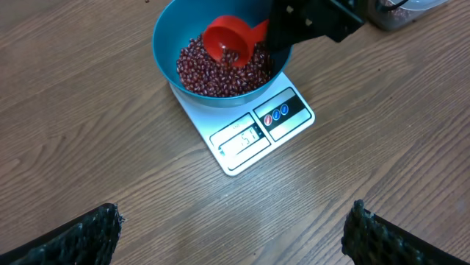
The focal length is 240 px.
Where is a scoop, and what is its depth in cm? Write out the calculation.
Location: (229, 34)
Endpoints: (203, 37), (255, 43)
Apparent size = sqrt((255 - 203)^2 + (43 - 37)^2) = 52 px
Real size: about 6.6 cm
Depth = focal length * real size / apparent size = 240 * 6.6 / 52 = 30.5 cm
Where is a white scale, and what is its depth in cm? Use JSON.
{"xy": [245, 129], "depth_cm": 33.3}
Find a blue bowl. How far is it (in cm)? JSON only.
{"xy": [186, 17], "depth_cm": 32.4}
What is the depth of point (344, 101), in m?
0.36
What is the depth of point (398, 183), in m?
0.33
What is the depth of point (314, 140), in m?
0.35
